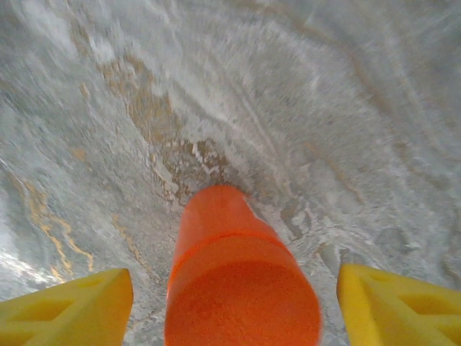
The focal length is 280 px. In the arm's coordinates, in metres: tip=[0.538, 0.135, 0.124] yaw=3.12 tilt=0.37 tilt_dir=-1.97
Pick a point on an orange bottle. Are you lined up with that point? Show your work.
Orange bottle: pixel (240, 288)
Spot straight below the gripper: (234, 279)
Error right in the picture ≈ 0.001 m
Error up in the picture ≈ 0.003 m
Picture right, in the arm's axes = (cos(yaw), sin(yaw)) = (cos(3.12), sin(3.12)) = (-1.000, 0.022)
Picture up, in the arm's axes = (-sin(yaw), cos(yaw)) = (-0.022, -1.000)
Move = error right * picture right + error up * picture up = 0.001 * (-1.000, 0.022) + 0.003 * (-0.022, -1.000) = (-0.001, -0.003) m
Goal = tip + move = (0.538, 0.135) + (-0.001, -0.003) = (0.537, 0.132) m
Length of the move = sqrt((-0.001)^2 + (-0.003)^2) = 0.003 m
Lined up (within 0.02 m)? 0.003 < 0.02, so yes
